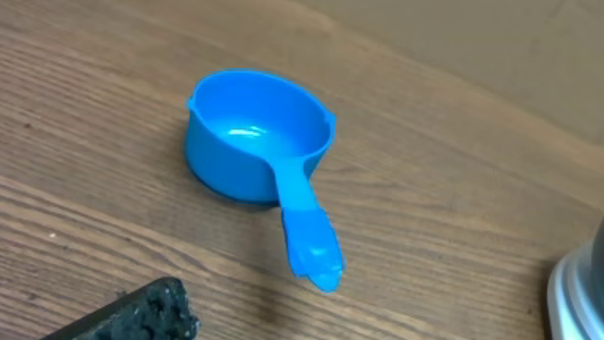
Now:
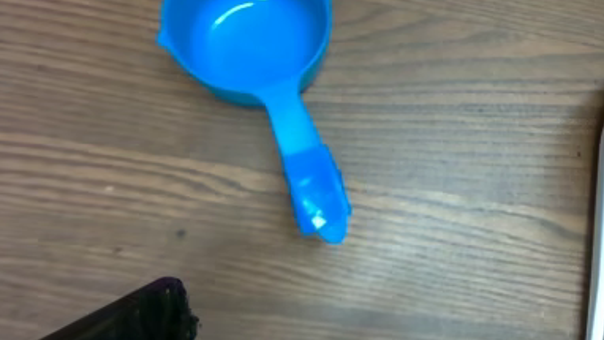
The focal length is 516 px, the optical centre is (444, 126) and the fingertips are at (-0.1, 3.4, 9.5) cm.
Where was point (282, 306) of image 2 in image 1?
out of view
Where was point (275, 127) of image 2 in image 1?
[279, 189]
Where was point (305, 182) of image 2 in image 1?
[303, 232]
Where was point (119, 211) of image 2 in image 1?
[54, 258]
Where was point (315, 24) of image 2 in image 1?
[320, 133]
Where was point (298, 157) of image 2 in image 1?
[298, 213]
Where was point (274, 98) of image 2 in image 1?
[281, 166]
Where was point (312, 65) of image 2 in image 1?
[316, 155]
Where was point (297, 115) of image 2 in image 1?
[301, 184]
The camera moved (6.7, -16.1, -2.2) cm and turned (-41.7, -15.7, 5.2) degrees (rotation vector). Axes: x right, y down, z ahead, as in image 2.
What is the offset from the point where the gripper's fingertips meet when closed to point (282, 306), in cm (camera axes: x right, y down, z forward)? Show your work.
Same point in image 1: out of view, so can't triangulate
Estimated depth ~ 28.5 cm
Right of the camera = (x - centre x) * depth / focal length = (282 - 444) * 28.5 / 516 = -8.9 cm
Down from the camera = (y - centre y) * depth / focal length = (306 - 126) * 28.5 / 516 = 9.9 cm
From the fingertips = (right, down, depth) - fingertips = (-8.9, 9.9, 28.5) - (-0.1, 3.4, 9.5) = (-8.8, 6.5, 19.0) cm
If I closed now, would that point be between the fingertips? no
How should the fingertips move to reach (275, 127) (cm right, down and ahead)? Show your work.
Same point in image 1: (279, 189)
Lens distortion: small
Without the rotation = (279, 189) rotated by (41.7, 15.7, -5.2) degrees = (403, -214)
Parallax in y = -214 - 127 = -341 px
Pixels from centre = -214 - 126 = -340 px
Depth = (focal length * move down - pixels from centre * move ahead) / parallax = (516 * (-16.1) - (-340) * (-2.2)) / (-341) = (-8307.6 - 748) / (-341) = -9055.6 / (-341) = 26.6 cm
Right of the camera = (x - centre x) * depth / focal length = (275 - 444) * 26.6 / 516 = -8.7 cm
Down from the camera = (y - centre y) * depth / focal length = (127 - 126) * 26.6 / 516 = 0.1 cm
From the fingertips = (right, down, depth) - fingertips = (-8.7, 0.1, 26.6) - (-0.1, 3.4, 9.5) = (-8.6, -3.3, 17.1) cm
If I closed now, would that point be between the fingertips? no
